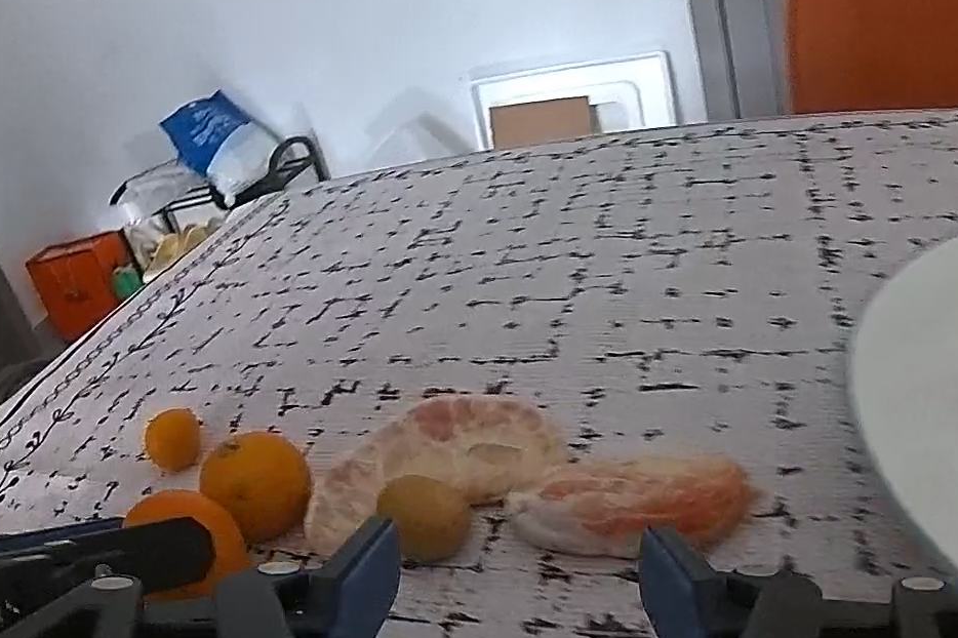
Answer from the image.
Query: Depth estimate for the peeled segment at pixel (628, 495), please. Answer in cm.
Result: Somewhere near 20.1 centimeters.
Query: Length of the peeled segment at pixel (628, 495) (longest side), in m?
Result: Roughly 0.071 meters.
